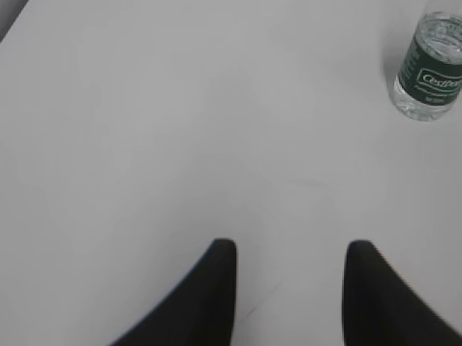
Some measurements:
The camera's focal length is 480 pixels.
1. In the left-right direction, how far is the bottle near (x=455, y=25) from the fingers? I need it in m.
0.131 m to the right
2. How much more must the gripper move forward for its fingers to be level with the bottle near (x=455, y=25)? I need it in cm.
28.9 cm
